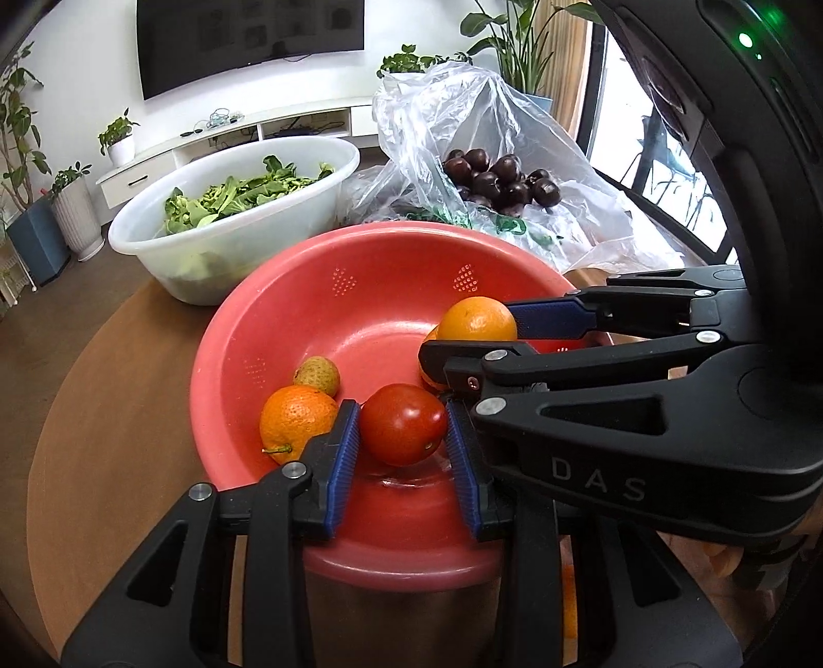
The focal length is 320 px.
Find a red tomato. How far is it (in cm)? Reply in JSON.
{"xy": [402, 424], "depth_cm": 10.6}
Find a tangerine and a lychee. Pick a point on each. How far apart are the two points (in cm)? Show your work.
Tangerine: pixel (296, 422), depth ≈ 11.7 cm
Lychee: pixel (316, 376), depth ≈ 16.0 cm
Gap in the image plane ≈ 1.2 cm
Depth gap = 16.0 - 11.7 = 4.3 cm
Straight-line distance = √(gap in the image plane² + depth gap²) = √(1.2² + 4.3²) = 4.5 cm
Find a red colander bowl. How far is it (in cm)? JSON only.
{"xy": [360, 278], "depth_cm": 20.2}
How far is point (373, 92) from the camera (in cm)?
167.8
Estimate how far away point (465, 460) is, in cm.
8.2
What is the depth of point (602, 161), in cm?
201.6
